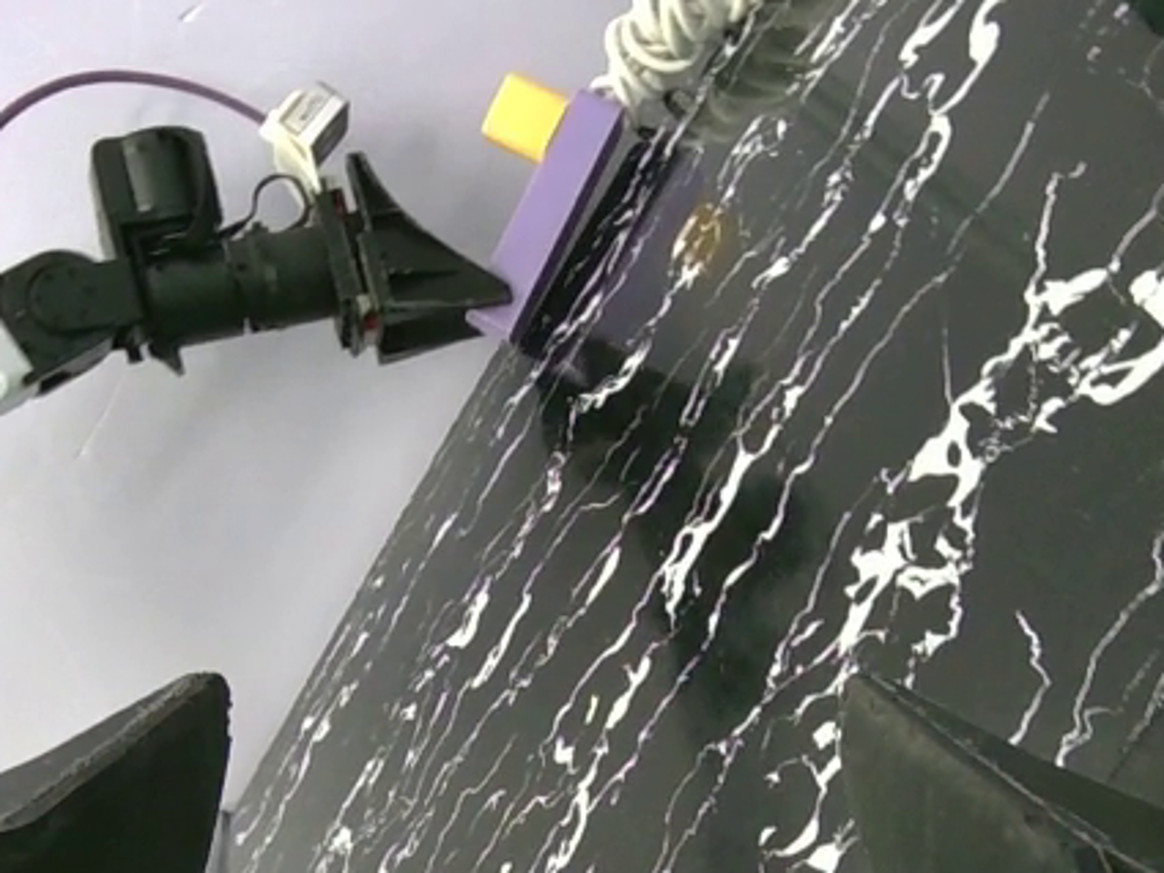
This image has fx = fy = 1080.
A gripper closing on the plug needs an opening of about 4.3cm.
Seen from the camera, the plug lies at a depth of 66.6cm.
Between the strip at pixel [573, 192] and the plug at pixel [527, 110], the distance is 6.6cm.
